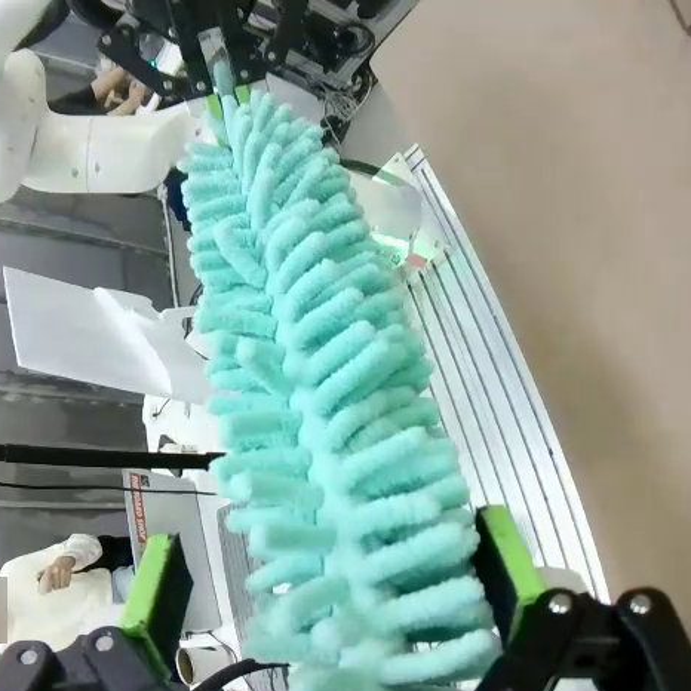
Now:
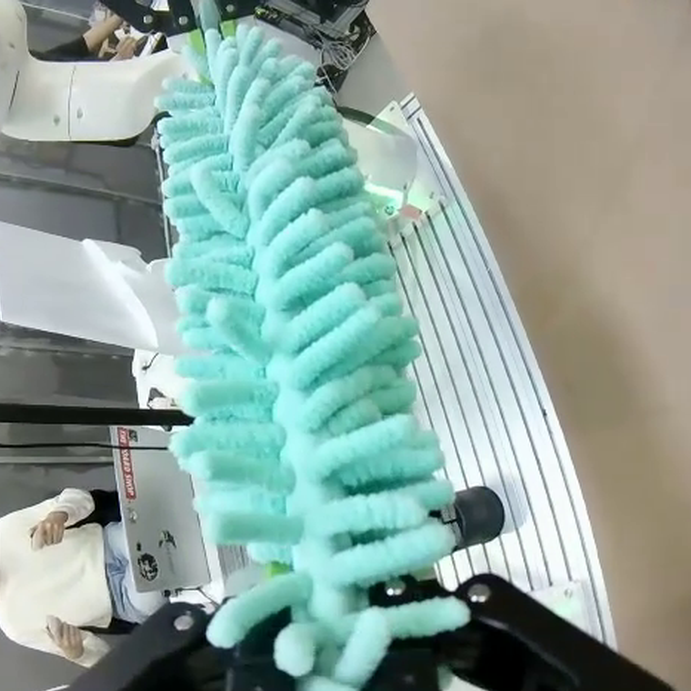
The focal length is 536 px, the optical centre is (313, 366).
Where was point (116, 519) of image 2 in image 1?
[125, 564]
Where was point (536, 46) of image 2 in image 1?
[534, 96]
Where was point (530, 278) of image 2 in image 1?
[533, 321]
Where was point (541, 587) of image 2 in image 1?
hidden
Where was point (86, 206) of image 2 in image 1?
[93, 255]
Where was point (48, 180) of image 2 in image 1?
[55, 227]
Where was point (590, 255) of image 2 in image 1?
[591, 298]
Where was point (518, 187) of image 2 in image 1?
[520, 234]
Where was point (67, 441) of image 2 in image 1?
[74, 487]
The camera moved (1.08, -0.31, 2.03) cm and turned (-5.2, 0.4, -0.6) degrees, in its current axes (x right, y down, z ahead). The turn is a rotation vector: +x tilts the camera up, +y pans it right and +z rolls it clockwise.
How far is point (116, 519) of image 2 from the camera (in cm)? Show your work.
Same point in image 1: (125, 564)
Lens distortion: too large to triangulate
Depth by eye ≈ 172.3 cm
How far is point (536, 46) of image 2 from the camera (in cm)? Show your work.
Same point in image 1: (534, 96)
Lens distortion: too large to triangulate
Depth by eye ≈ 50.5 cm
